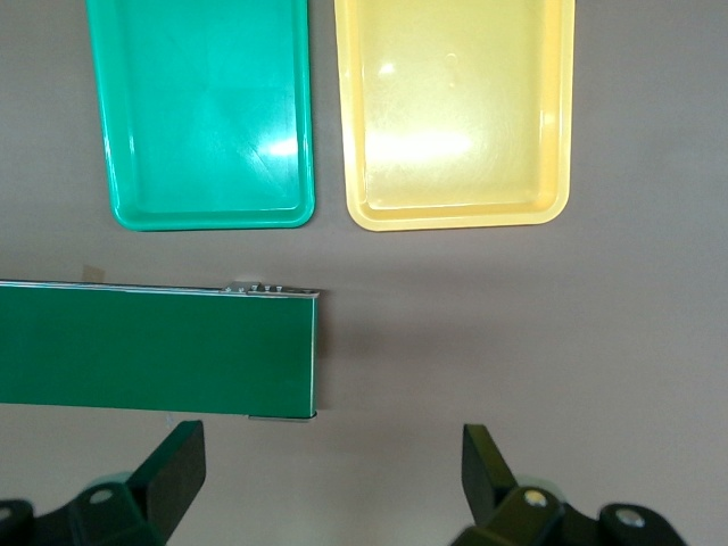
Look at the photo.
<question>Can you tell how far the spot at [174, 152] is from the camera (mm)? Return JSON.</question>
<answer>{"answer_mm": 550}</answer>
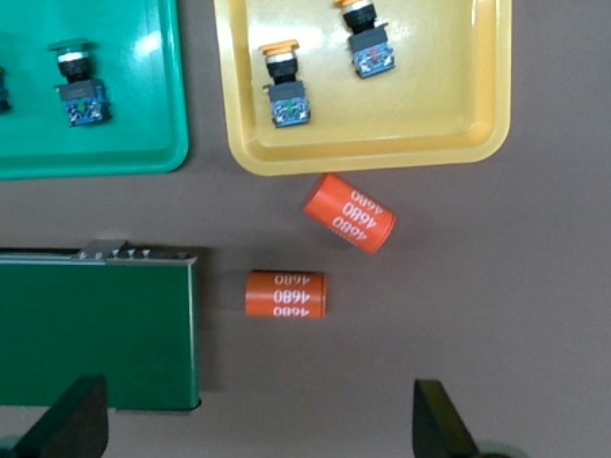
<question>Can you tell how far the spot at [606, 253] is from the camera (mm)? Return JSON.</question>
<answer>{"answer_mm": 546}</answer>
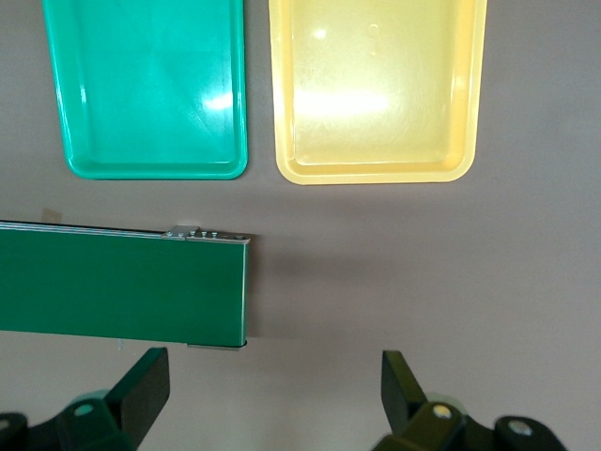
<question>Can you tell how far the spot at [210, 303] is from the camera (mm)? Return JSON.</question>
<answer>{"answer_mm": 495}</answer>
